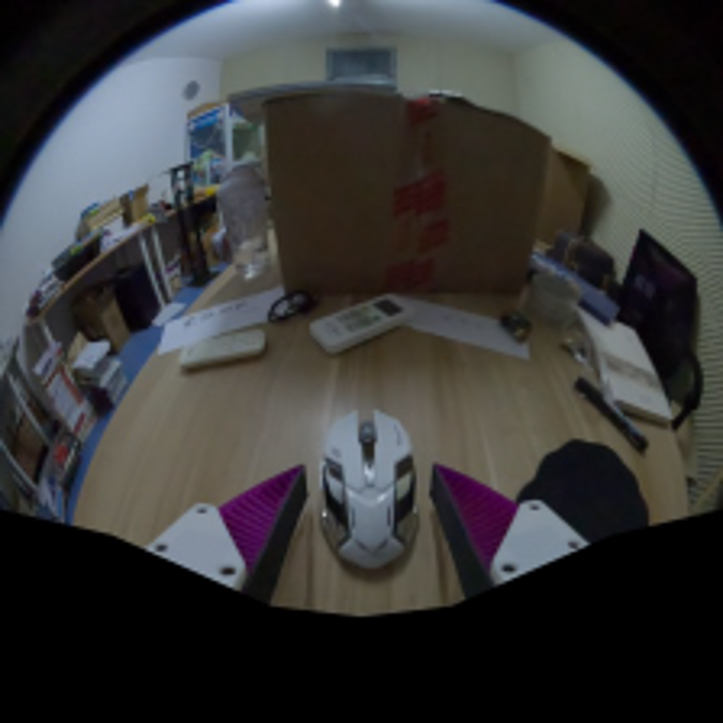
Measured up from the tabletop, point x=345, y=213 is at 130mm.
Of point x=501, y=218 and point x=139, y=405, point x=139, y=405 is lower.
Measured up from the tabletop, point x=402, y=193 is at 158mm.
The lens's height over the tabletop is 212mm.
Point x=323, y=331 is 17mm above the tabletop.
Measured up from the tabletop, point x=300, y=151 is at 224mm.
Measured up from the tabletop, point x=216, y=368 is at 0mm.
